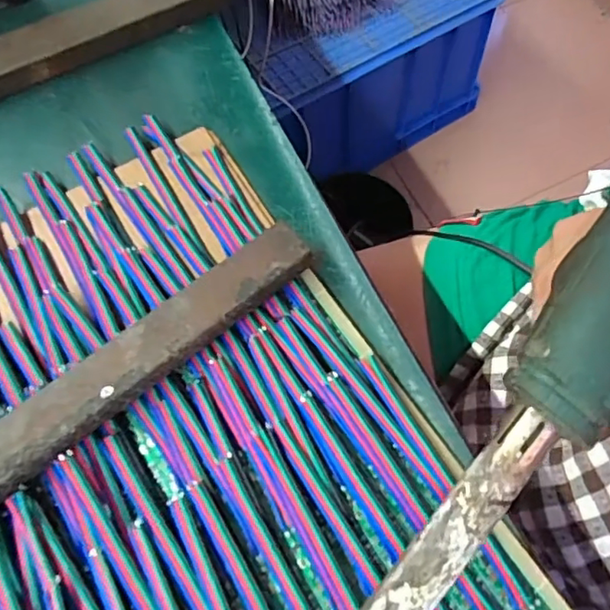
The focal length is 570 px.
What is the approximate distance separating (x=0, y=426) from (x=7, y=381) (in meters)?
0.026

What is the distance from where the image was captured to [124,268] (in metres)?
0.253

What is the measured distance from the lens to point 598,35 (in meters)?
1.302

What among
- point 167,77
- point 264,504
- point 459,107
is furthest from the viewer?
point 459,107

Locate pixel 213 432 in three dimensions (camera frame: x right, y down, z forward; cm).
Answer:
(-3.3, 4.4, 22.7)

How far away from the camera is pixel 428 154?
116.0 centimetres

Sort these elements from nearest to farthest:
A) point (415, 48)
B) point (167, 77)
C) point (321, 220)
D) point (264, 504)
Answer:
1. point (264, 504)
2. point (321, 220)
3. point (167, 77)
4. point (415, 48)

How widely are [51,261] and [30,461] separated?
8.7cm

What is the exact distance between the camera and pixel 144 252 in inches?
10.11

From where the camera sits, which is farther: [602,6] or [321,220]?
[602,6]

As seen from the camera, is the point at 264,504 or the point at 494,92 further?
the point at 494,92

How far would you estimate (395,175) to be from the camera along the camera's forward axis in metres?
1.125

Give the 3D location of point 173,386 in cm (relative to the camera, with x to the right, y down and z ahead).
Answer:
(-4.9, 2.8, 23.3)

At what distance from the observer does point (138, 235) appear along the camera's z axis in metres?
0.261

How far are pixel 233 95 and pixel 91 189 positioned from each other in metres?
0.089

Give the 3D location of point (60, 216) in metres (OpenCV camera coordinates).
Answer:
(-0.111, -0.043, 0.267)

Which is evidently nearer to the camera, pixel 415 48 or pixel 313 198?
pixel 313 198

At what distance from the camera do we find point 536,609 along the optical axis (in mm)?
204

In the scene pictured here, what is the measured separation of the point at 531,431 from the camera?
0.490 feet

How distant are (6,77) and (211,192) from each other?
5.23 inches

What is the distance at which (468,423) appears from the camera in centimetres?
33.7

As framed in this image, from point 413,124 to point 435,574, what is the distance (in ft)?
3.567

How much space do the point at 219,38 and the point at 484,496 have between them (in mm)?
272
